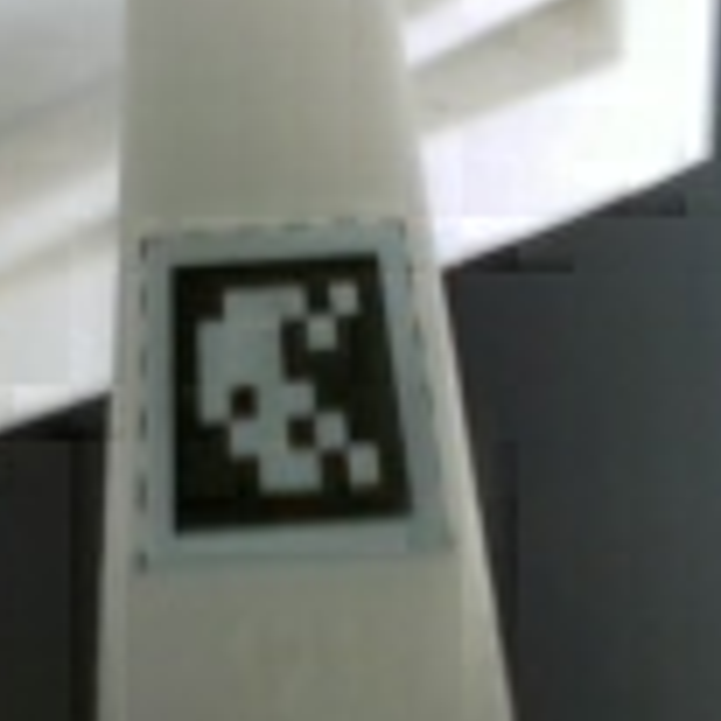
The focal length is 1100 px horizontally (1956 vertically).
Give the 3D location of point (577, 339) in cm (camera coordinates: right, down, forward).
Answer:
(5.8, -0.3, 30.6)

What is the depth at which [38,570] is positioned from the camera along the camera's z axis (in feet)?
0.998

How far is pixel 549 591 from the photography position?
0.333 metres

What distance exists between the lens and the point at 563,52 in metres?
0.249

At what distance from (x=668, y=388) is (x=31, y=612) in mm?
182

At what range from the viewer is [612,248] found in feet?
0.980

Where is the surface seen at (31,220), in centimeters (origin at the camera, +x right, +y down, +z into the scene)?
(-7.2, -1.7, 23.8)

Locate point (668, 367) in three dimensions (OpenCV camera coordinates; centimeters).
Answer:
(8.4, 0.1, 31.3)

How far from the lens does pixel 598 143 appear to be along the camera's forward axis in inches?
9.98

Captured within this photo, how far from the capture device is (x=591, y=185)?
25.7cm

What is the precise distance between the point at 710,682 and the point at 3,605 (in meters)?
0.216

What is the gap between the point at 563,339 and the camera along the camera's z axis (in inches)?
12.03

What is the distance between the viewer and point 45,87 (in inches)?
10.07

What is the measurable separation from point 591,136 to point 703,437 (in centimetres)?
9.3

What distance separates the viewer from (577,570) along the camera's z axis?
0.332 meters
